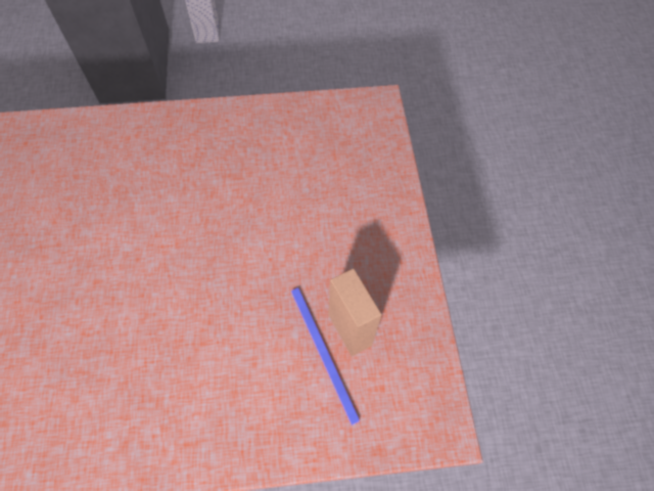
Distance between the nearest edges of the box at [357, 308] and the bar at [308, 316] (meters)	0.023 metres
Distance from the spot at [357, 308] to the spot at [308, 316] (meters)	0.135 metres
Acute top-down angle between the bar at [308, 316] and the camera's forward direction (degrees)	26 degrees
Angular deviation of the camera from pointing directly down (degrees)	27 degrees
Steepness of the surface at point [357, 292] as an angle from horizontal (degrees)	0 degrees
